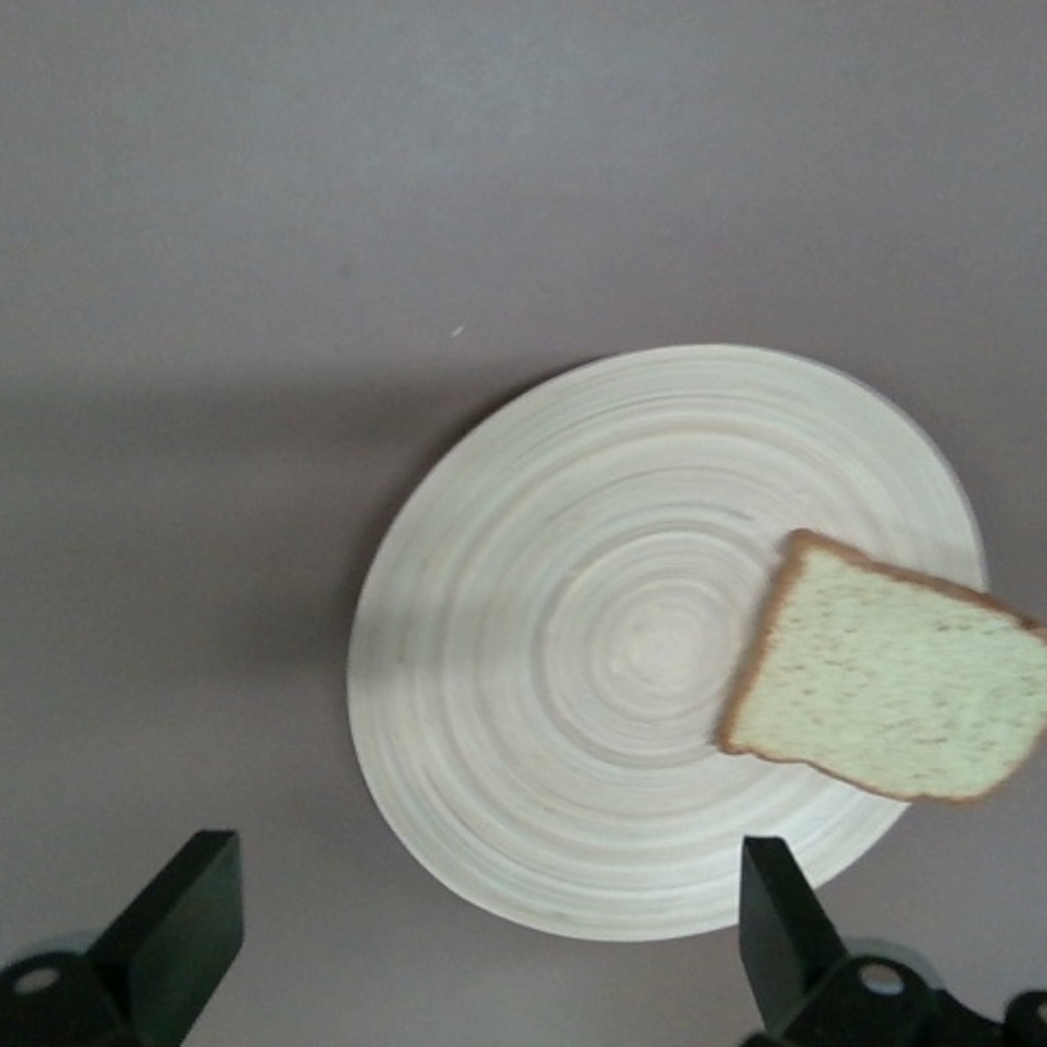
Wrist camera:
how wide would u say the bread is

141 mm

